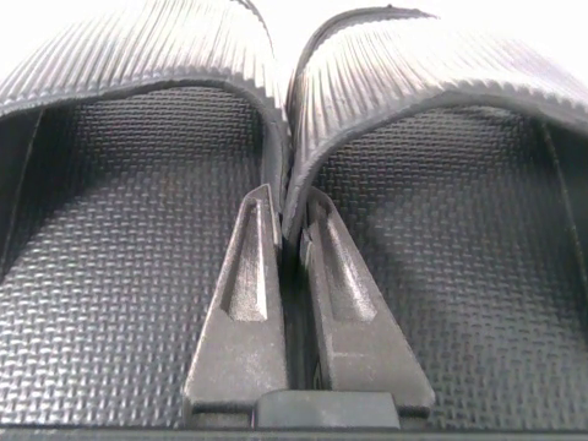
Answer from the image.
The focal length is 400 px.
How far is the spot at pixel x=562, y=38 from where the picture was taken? 38.3 cm
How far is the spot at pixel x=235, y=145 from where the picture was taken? 13.2 cm
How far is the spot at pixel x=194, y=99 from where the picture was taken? 13.0 cm
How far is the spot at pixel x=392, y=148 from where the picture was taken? 13.8 cm
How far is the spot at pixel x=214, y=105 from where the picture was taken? 13.2 cm
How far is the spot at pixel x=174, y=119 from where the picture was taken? 13.0 cm
